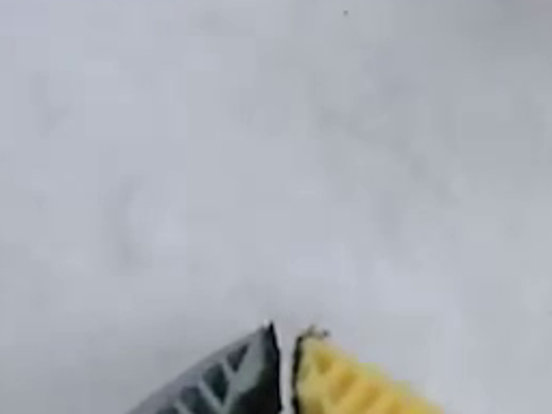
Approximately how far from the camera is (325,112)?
0.626 ft

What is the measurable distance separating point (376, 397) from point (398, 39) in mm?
90

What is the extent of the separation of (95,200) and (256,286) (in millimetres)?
40

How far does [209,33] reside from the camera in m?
0.20

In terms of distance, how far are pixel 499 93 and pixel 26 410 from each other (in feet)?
0.36

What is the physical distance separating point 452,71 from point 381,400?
0.276 feet

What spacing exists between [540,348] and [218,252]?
0.211 feet

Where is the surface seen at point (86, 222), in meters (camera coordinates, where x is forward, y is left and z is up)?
(0.201, 0.038, -0.003)

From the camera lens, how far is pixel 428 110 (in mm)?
185

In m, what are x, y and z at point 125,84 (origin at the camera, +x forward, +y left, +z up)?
(0.205, 0.031, 0.025)

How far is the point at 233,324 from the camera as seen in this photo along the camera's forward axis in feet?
0.61

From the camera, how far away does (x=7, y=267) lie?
0.20m

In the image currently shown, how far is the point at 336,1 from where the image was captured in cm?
19.5

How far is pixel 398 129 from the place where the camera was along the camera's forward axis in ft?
0.61

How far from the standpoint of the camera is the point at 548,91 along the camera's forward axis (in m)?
0.18

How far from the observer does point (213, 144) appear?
19.6 cm

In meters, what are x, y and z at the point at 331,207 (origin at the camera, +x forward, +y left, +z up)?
(0.186, -0.011, 0.000)

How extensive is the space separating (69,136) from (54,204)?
0.58 inches
